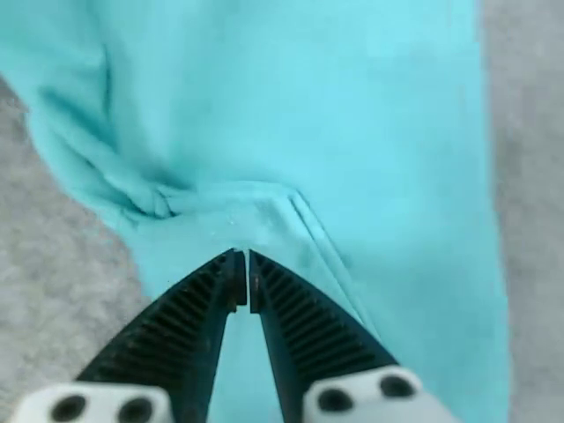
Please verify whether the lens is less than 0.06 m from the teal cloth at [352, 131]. No.
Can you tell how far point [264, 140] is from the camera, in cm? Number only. 13.3
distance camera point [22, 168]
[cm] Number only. 14.3
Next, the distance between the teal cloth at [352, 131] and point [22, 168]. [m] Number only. 0.116
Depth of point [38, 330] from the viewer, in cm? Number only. 18.0
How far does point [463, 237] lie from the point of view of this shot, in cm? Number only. 14.6
